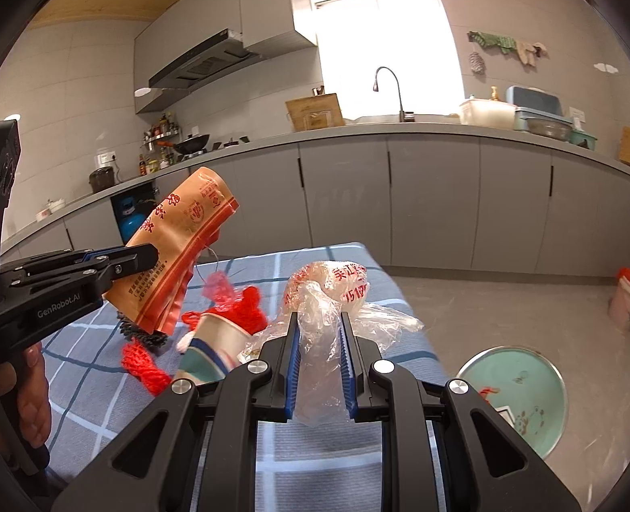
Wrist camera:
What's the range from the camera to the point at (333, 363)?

Approximately 10.4 cm.

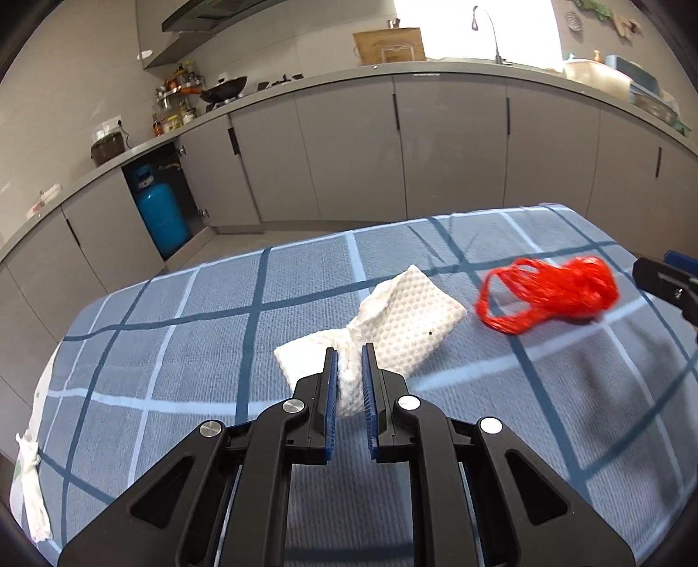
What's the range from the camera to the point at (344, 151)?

Approximately 103.2 cm.

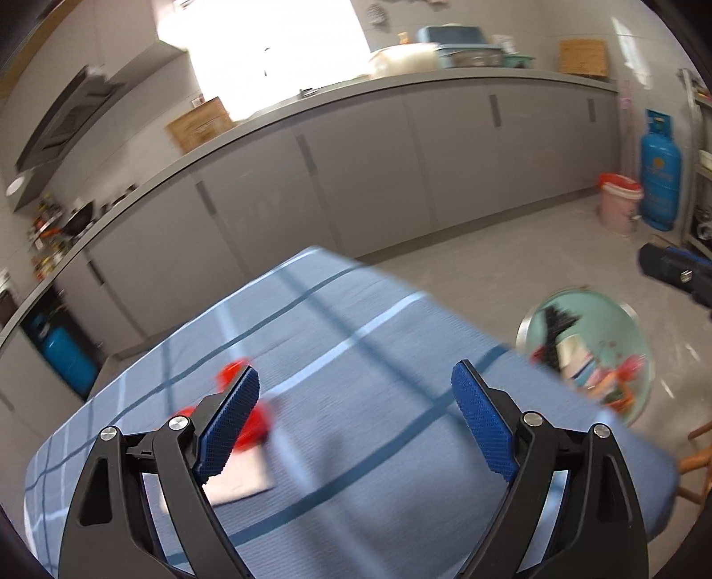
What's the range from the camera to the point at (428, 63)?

Approximately 76.9 cm.

